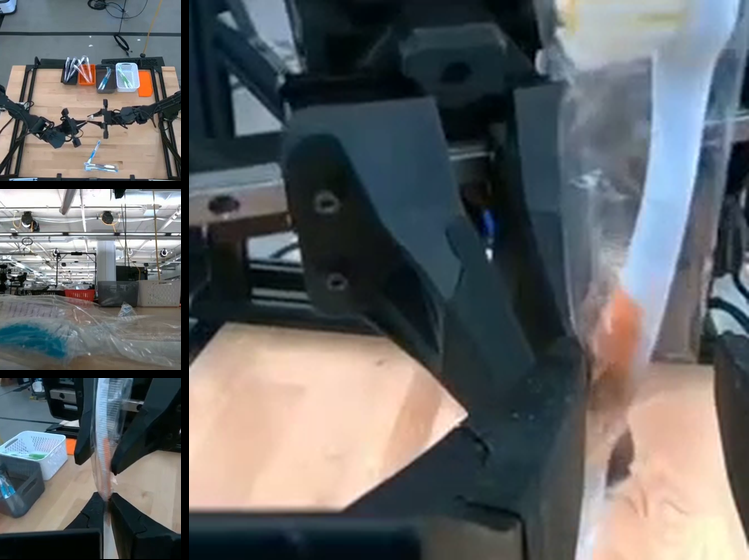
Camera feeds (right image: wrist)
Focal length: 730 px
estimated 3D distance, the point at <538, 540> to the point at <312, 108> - 10.3 centimeters
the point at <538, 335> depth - 13.9 centimeters
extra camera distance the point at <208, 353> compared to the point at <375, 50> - 40.0 centimeters
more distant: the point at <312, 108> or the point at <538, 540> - the point at <312, 108>
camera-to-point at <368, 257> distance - 16.1 centimeters
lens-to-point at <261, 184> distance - 16.5 centimeters
